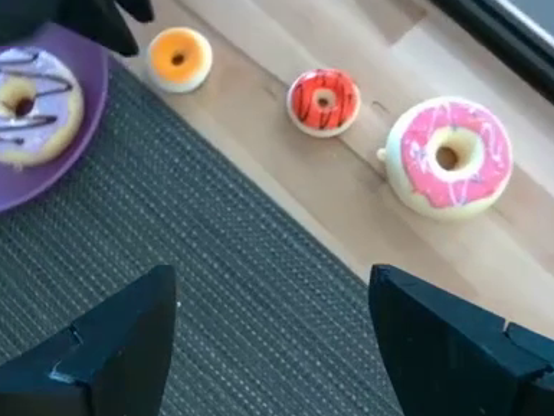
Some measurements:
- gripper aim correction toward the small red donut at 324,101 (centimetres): right: 5.1, up: 1.2
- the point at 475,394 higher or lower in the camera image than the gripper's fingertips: lower
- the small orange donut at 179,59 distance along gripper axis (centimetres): 26.9
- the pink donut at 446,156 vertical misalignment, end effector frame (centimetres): down: 2.1
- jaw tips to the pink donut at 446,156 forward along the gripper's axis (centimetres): 22.0
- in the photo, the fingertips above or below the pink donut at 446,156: below
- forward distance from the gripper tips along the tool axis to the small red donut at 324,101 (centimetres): 24.9
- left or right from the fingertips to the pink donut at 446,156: right
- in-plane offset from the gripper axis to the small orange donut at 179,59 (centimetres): left: 5.5, up: 4.0
